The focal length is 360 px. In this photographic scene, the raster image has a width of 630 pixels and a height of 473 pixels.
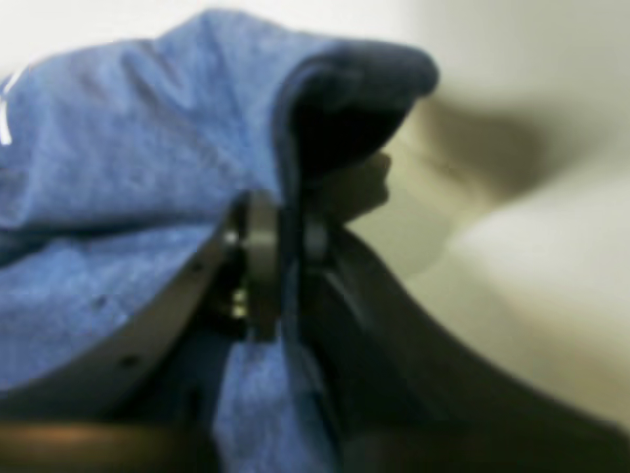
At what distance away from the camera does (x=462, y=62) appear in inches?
4.51

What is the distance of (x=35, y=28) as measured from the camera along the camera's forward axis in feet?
0.529

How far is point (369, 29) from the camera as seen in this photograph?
0.121m

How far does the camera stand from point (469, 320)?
117mm

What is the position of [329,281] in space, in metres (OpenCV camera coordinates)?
(0.003, 0.010, 0.081)

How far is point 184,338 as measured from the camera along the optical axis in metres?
0.061

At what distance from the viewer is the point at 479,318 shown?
0.380 feet

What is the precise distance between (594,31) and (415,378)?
11.1cm

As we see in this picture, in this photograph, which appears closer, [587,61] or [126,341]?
[126,341]

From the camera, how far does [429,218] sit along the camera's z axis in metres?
0.119

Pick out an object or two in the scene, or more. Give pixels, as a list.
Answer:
- fabric [294, 229]

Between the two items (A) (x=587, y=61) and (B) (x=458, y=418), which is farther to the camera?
(A) (x=587, y=61)

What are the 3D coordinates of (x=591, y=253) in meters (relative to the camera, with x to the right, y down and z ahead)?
(0.076, 0.005, 0.107)

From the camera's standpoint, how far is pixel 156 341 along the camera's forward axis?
2.31 inches

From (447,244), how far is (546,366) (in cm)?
4.5

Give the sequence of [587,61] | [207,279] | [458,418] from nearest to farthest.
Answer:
1. [458,418]
2. [207,279]
3. [587,61]

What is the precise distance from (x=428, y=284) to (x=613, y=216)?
5.2cm

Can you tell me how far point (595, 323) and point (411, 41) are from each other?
0.099 m
